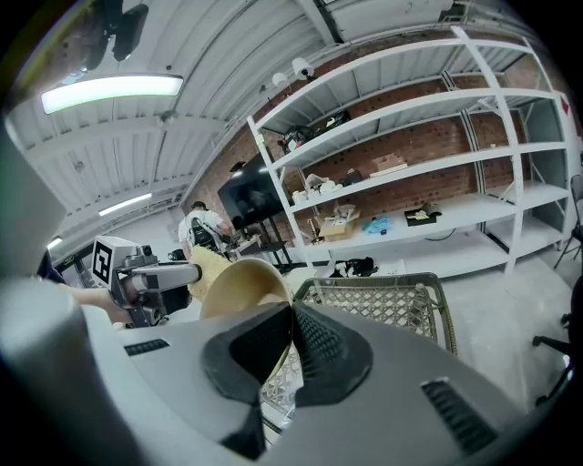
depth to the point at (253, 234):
2395 mm
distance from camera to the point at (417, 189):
1061 mm
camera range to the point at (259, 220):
1693 mm
